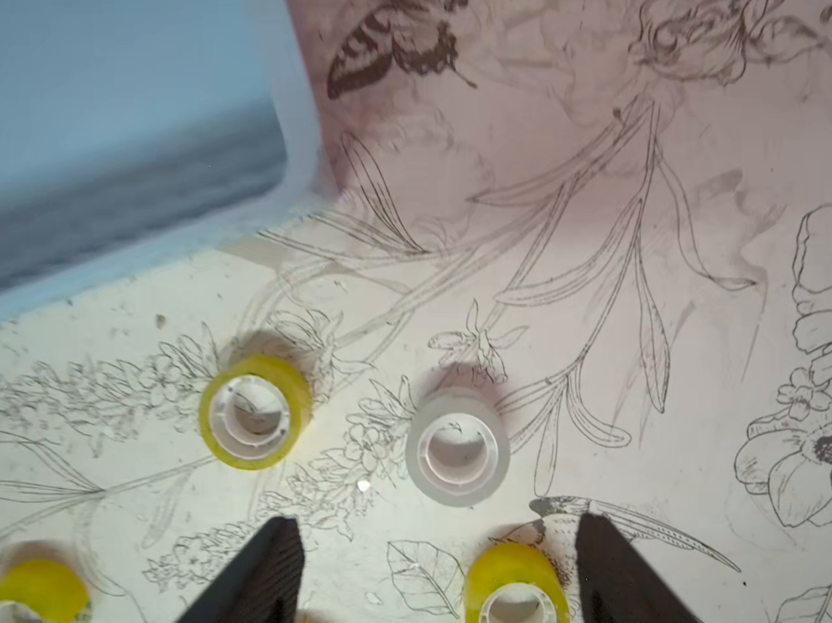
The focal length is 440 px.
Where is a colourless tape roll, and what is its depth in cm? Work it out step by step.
Position in the image: (459, 443)
Opposite edges: (412, 418), (503, 479)
Size in the image = √((503 − 412)² + (479 − 418)²) = 110 px
Physical size ≈ 4.8 cm
Depth = focal length × physical size / size in the image = 440 × 4.8 / 110 = 19.2 cm
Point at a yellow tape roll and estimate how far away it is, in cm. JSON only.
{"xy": [24, 620], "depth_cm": 22.1}
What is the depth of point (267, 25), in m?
0.116
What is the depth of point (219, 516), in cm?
21.8
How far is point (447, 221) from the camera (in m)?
0.205
